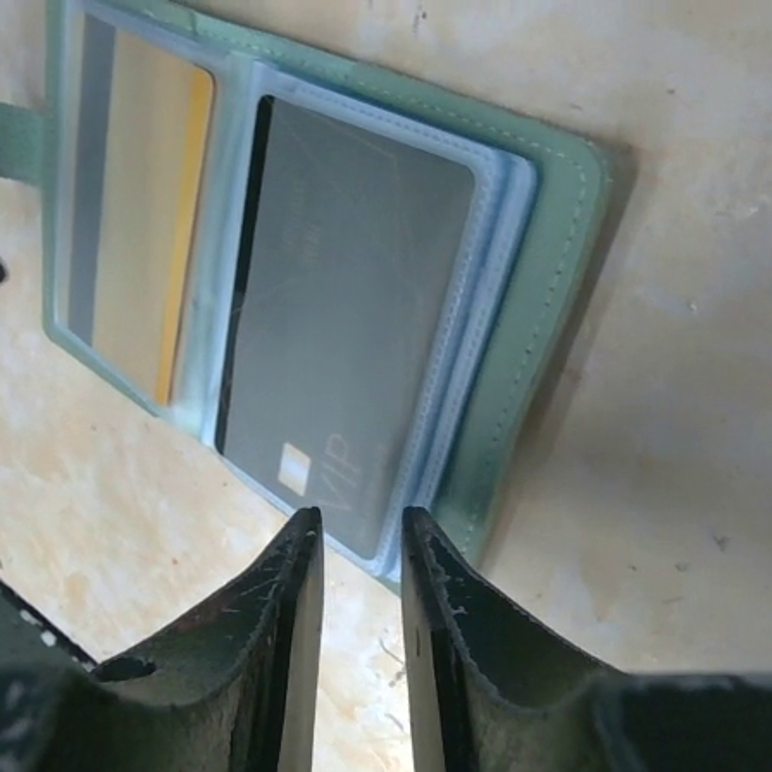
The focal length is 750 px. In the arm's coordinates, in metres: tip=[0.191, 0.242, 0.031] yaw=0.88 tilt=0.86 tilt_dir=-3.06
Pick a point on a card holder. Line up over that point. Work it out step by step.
Card holder: at (319, 223)
Where the gripper would land: (393, 505)
Offset right in the image ~ -0.017 m
Offset up in the image ~ 0.057 m
Image right, in the arm's axes = (cos(yaw), sin(yaw)) = (cos(0.88), sin(0.88)) = (0.637, 0.771)
Image up, in the arm's axes = (-sin(yaw), cos(yaw)) = (-0.771, 0.637)
Move = offset right * image right + offset up * image up = -0.017 * (0.637, 0.771) + 0.057 * (-0.771, 0.637) = (-0.055, 0.023) m
Goal = tip + move = (0.191, 0.242) + (-0.055, 0.023) = (0.136, 0.265) m
Distance to move = sqrt((-0.055)**2 + 0.023**2) = 0.060 m
Already lined up (within 0.02 m)? 0.060 >= 0.02, so no
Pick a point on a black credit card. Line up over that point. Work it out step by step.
Black credit card: at (359, 199)
Where the gripper would land: (393, 505)
Offset right in the image ~ -0.008 m
Offset up in the image ~ 0.063 m
Image right, in the arm's axes = (cos(yaw), sin(yaw)) = (cos(0.88), sin(0.88)) = (0.637, 0.771)
Image up, in the arm's axes = (-sin(yaw), cos(yaw)) = (-0.771, 0.637)
Move = offset right * image right + offset up * image up = -0.008 * (0.637, 0.771) + 0.063 * (-0.771, 0.637) = (-0.054, 0.034) m
Goal = tip + move = (0.191, 0.242) + (-0.054, 0.034) = (0.137, 0.276) m
Distance to move = sqrt((-0.054)**2 + 0.034**2) = 0.064 m
Already lined up (within 0.02 m)? 0.064 >= 0.02, so no
